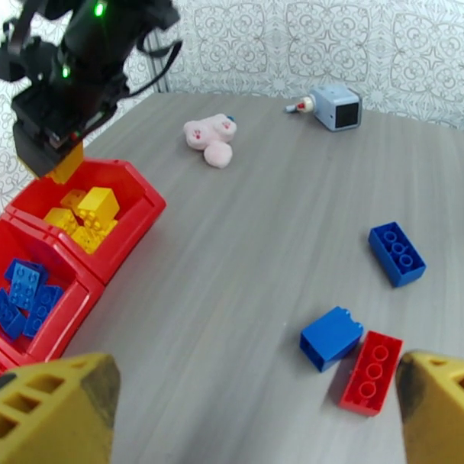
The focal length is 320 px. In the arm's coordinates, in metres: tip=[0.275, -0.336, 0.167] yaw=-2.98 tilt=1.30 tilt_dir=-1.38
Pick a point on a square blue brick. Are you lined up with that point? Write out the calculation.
Square blue brick: pixel (332, 337)
Going straight down, the gripper lands at: (273, 438)
Error right in the picture ≈ 0.047 m
Error up in the picture ≈ 0.071 m
Picture right, in the arm's axes = (cos(yaw), sin(yaw)) = (cos(-2.98), sin(-2.98)) = (-0.987, -0.161)
Picture up, in the arm's axes = (-sin(yaw), cos(yaw)) = (0.161, -0.987)
Move = error right × picture right + error up × picture up = 0.047 × (-0.987, -0.161) + 0.071 × (0.161, -0.987) = (-0.035, -0.078) m
New position = tip + move = (0.275, -0.336) + (-0.035, -0.078) = (0.240, -0.414) m
Distance to move = √((-0.035)² + (-0.078)²) = 0.085 m
Lined up (within 0.02 m)? 0.085 ≥ 0.02, so no
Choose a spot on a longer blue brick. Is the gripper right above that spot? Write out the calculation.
Longer blue brick: pixel (397, 253)
Going straight down, the gripper lands at: (273, 438)
Error right in the picture ≈ 0.125 m
Error up in the picture ≈ 0.152 m
Picture right, in the arm's axes = (cos(yaw), sin(yaw)) = (cos(-2.98), sin(-2.98)) = (-0.987, -0.161)
Picture up, in the arm's axes = (-sin(yaw), cos(yaw)) = (0.161, -0.987)
Move = error right × picture right + error up × picture up = 0.125 × (-0.987, -0.161) + 0.152 × (0.161, -0.987) = (-0.099, -0.170) m
New position = tip + move = (0.275, -0.336) + (-0.099, -0.170) = (0.176, -0.506) m
Distance to move = √((-0.099)² + (-0.170)²) = 0.197 m
Lined up (within 0.02 m)? 0.197 ≥ 0.02, so no
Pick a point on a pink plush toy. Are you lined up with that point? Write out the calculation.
Pink plush toy: pixel (211, 137)
Going straight down, the gripper lands at: (273, 438)
Error right in the picture ≈ -0.067 m
Error up in the picture ≈ 0.371 m
Picture right, in the arm's axes = (cos(yaw), sin(yaw)) = (cos(-2.98), sin(-2.98)) = (-0.987, -0.161)
Picture up, in the arm's axes = (-sin(yaw), cos(yaw)) = (0.161, -0.987)
Move = error right × picture right + error up × picture up = -0.067 × (-0.987, -0.161) + 0.371 × (0.161, -0.987) = (0.126, -0.355) m
New position = tip + move = (0.275, -0.336) + (0.126, -0.355) = (0.401, -0.691) m
Distance to move = √(0.126² + (-0.355)²) = 0.377 m
Lined up (within 0.02 m)? 0.377 ≥ 0.02, so no
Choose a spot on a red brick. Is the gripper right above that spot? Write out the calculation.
Red brick: pixel (371, 372)
Going straight down, the gripper lands at: (273, 438)
Error right in the picture ≈ 0.077 m
Error up in the picture ≈ 0.043 m
Picture right, in the arm's axes = (cos(yaw), sin(yaw)) = (cos(-2.98), sin(-2.98)) = (-0.987, -0.161)
Picture up, in the arm's axes = (-sin(yaw), cos(yaw)) = (0.161, -0.987)
Move = error right × picture right + error up × picture up = 0.077 × (-0.987, -0.161) + 0.043 × (0.161, -0.987) = (-0.069, -0.055) m
New position = tip + move = (0.275, -0.336) + (-0.069, -0.055) = (0.206, -0.391) m
Distance to move = √((-0.069)² + (-0.055)²) = 0.088 m
Lined up (within 0.02 m)? 0.088 ≥ 0.02, so no
